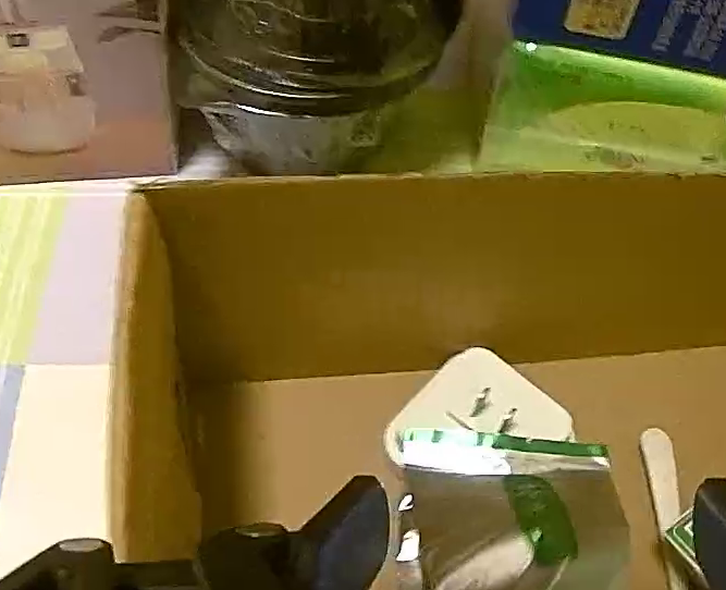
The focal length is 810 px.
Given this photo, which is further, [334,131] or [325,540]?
[334,131]

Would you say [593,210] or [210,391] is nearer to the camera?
[593,210]

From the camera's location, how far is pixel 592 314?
327mm

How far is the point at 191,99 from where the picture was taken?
1.130 feet

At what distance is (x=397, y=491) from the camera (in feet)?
1.053

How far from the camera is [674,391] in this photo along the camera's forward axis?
1.164 feet

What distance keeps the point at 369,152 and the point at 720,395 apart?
0.658ft

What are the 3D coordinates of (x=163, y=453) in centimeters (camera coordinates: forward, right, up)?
(23.3, -6.0, -4.6)

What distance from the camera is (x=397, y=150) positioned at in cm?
39.8

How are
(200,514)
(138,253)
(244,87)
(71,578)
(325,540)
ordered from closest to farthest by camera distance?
(71,578) < (325,540) < (138,253) < (200,514) < (244,87)

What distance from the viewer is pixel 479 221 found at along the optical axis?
266 mm

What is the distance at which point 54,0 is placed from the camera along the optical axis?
0.307 metres

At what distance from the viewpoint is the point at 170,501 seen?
0.239 meters

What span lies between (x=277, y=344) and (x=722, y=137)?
232mm

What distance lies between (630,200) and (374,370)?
13.5 cm

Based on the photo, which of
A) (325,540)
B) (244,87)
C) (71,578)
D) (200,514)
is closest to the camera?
(71,578)

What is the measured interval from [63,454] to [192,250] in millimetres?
125

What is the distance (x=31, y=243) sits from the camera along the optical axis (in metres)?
0.380

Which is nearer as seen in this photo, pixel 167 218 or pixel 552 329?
pixel 167 218

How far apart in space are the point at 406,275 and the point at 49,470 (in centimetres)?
17.2

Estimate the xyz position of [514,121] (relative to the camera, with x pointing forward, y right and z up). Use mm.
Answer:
(374, 70, 82)

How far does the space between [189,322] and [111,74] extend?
0.128 m

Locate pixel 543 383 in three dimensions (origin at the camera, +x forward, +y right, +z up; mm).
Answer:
(352, 79, -39)
